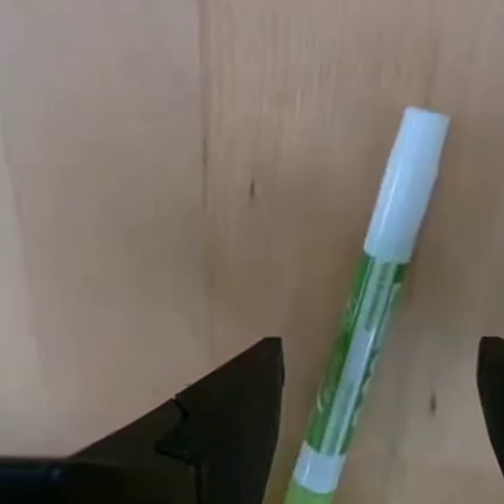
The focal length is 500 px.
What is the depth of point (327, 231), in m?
0.11
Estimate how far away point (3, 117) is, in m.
0.11
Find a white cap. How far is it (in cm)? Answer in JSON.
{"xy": [408, 185], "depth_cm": 10.1}
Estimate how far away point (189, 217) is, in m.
0.11
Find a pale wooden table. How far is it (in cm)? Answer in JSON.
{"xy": [22, 207], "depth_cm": 11.5}
